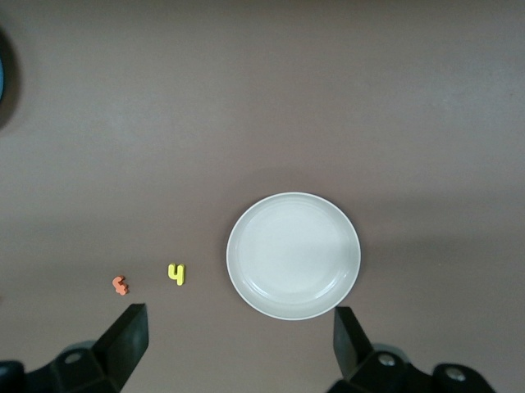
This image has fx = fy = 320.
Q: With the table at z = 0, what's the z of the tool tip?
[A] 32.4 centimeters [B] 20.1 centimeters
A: A
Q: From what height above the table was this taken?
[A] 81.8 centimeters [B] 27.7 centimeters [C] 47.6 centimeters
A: C
